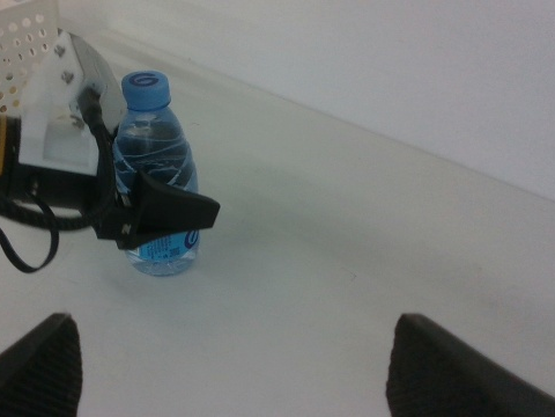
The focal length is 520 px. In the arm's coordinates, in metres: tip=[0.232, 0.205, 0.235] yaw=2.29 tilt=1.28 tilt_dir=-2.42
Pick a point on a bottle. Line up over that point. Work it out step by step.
Bottle: at (157, 151)
Going straight down, the gripper lands: below the picture
Offset right in the picture ~ -0.044 m
Offset up in the picture ~ 0.229 m
Picture right, in the arm's axes = (cos(yaw), sin(yaw)) = (cos(2.29), sin(2.29)) = (-0.659, 0.752)
Picture up, in the arm's axes = (-sin(yaw), cos(yaw)) = (-0.752, -0.659)
Move = offset right * picture right + offset up * picture up = -0.044 * (-0.659, 0.752) + 0.229 * (-0.752, -0.659) = (-0.143, -0.184) m
New position = tip + move = (0.232, 0.205) + (-0.143, -0.184) = (0.089, 0.021) m
Distance to move = sqrt((-0.143)**2 + (-0.184)**2) = 0.233 m
Already lined up (within 0.02 m)? 0.233 >= 0.02, so no
